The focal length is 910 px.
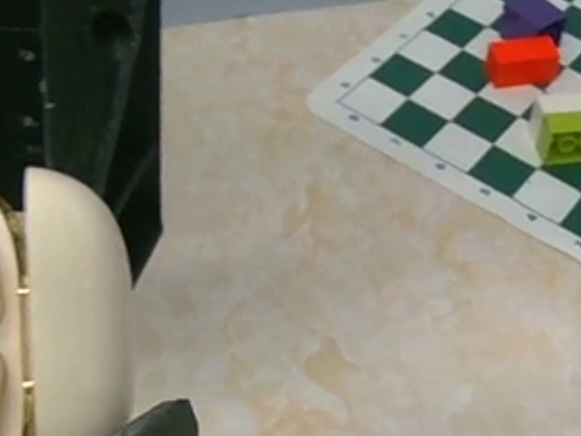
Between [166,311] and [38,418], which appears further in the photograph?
[166,311]

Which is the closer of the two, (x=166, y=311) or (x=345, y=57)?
(x=166, y=311)

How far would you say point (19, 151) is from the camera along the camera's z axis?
218 mm

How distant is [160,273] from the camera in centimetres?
57.2

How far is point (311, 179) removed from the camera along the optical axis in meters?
0.622

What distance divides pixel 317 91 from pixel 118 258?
21.14 inches

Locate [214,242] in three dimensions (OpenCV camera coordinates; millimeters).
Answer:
(-45, 16, 588)

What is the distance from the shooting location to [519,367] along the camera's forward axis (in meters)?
0.520

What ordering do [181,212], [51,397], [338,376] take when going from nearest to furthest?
[51,397] < [338,376] < [181,212]

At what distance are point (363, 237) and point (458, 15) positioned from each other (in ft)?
0.812

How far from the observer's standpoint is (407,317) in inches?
21.47

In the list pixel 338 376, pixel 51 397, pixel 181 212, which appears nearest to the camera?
pixel 51 397

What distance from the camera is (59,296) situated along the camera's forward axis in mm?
149

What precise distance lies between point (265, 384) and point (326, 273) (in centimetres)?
8.7

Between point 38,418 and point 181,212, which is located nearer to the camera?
point 38,418

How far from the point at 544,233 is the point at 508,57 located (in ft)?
0.510

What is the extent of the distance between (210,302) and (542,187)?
23.8 cm

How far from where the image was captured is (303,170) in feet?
2.060

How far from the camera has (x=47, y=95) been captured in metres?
0.184

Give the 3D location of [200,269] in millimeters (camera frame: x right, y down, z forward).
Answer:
(-53, 32, 573)

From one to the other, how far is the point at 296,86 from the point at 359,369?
0.807ft

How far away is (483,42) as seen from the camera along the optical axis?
28.19 inches

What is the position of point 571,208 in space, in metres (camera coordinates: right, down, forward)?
(0.191, -0.007, 0.600)
